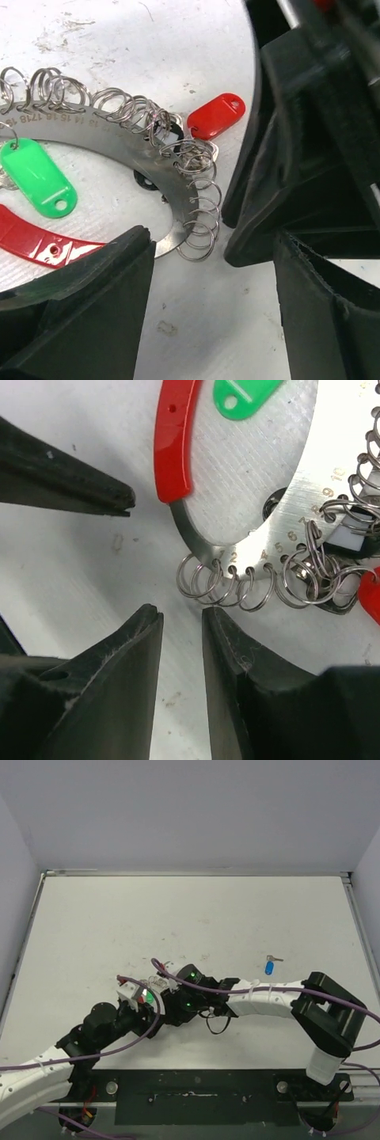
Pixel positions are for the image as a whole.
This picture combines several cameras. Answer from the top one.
The red oval plastic tag at (216, 116) is roughly 23mm across.
The scene depth at the red oval plastic tag at (216, 116) is 235mm.
